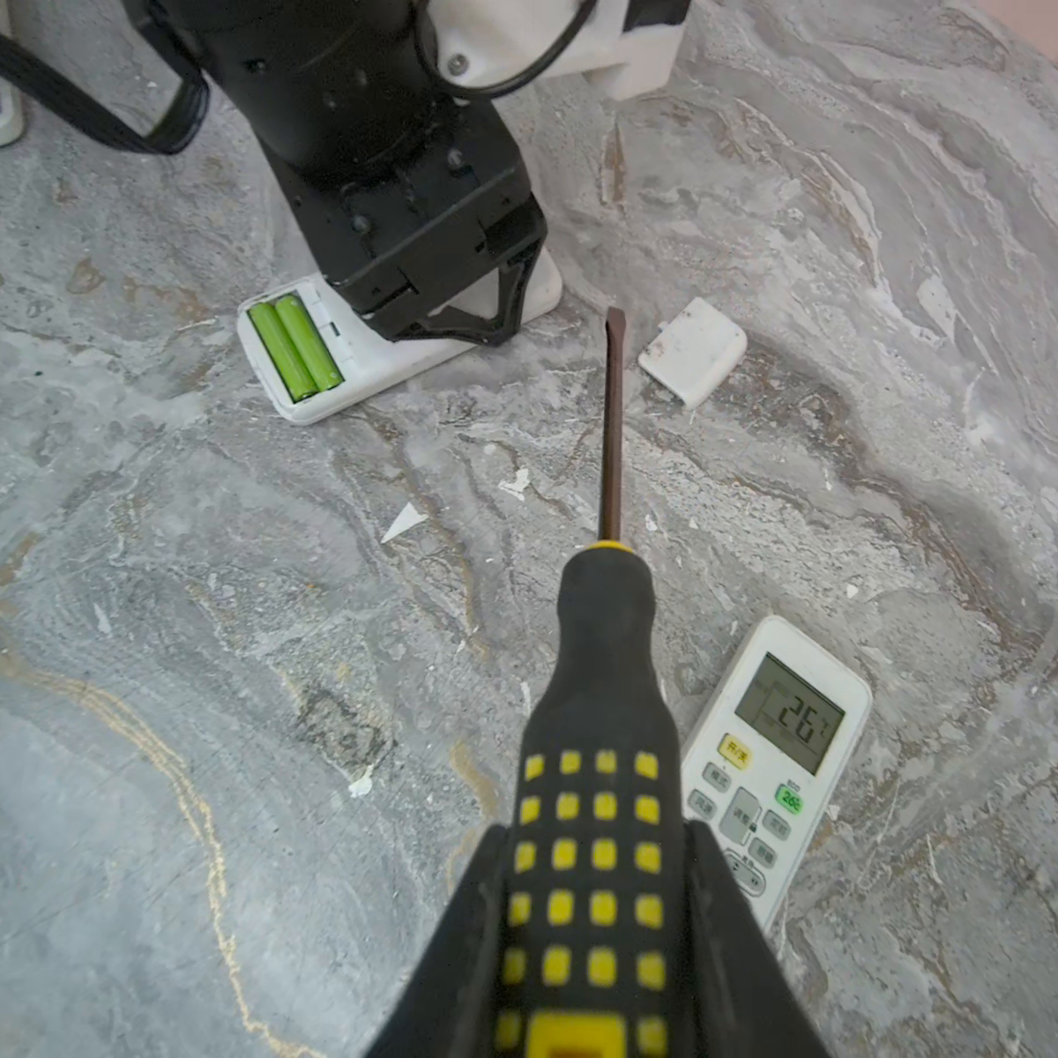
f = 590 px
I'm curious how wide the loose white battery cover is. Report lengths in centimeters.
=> 3.8 centimetres
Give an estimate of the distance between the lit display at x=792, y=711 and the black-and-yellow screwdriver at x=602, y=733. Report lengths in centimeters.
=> 17.8 centimetres
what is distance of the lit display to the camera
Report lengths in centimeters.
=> 23.2 centimetres
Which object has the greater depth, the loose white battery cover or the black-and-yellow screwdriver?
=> the loose white battery cover
